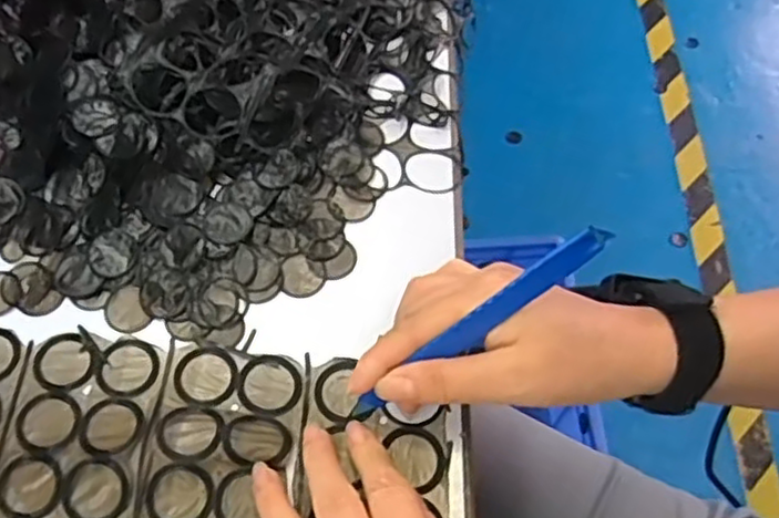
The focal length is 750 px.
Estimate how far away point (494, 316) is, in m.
0.33
